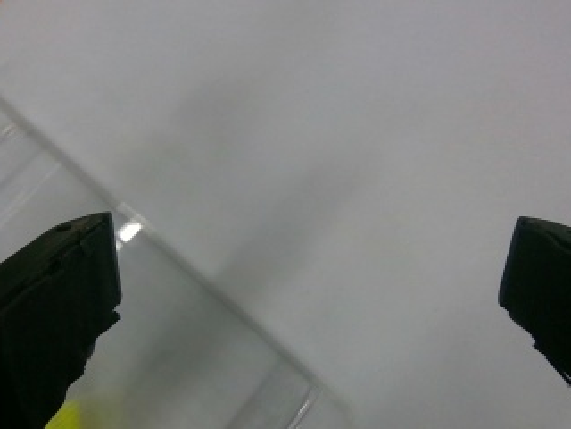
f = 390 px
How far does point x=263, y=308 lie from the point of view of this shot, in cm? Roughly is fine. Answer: 23
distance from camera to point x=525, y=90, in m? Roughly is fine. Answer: 0.27
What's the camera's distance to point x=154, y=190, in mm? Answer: 236
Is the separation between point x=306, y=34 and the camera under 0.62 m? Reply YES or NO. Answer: YES
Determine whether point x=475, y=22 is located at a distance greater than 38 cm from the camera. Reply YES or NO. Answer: NO
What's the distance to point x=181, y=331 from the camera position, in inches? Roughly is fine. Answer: 9
